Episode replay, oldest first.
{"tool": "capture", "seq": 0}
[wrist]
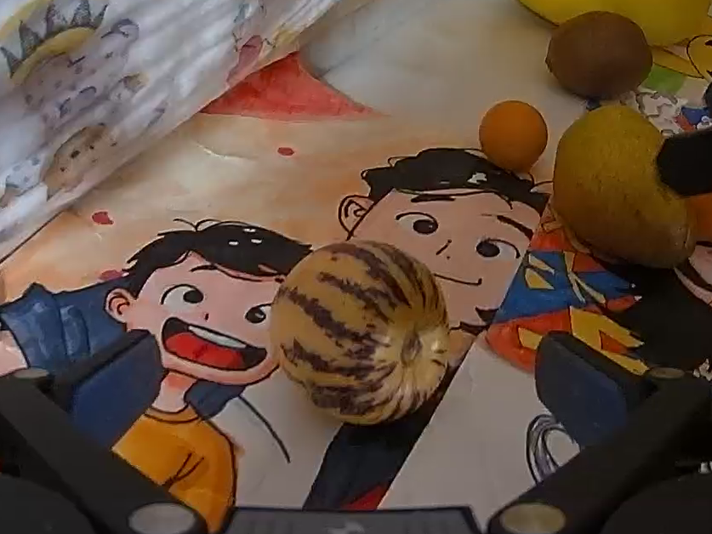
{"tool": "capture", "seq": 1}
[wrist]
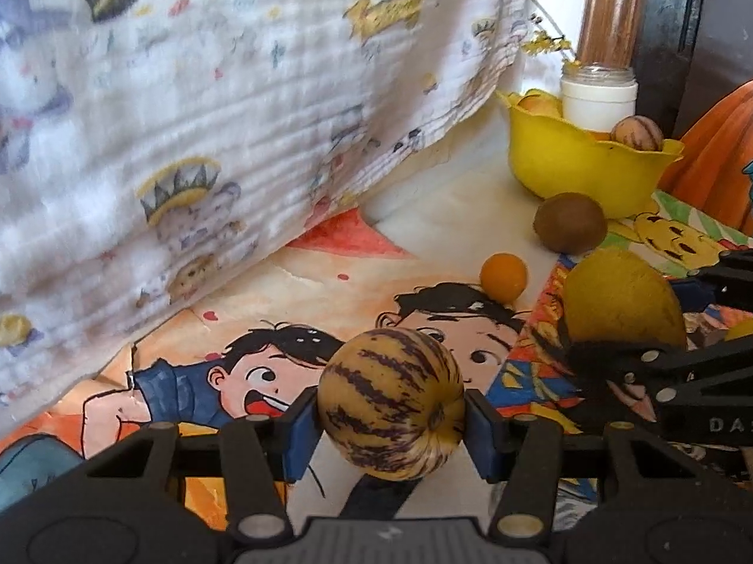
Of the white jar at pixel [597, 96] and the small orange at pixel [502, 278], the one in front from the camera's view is the small orange.
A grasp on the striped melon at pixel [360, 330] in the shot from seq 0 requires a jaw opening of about 0.046 m.
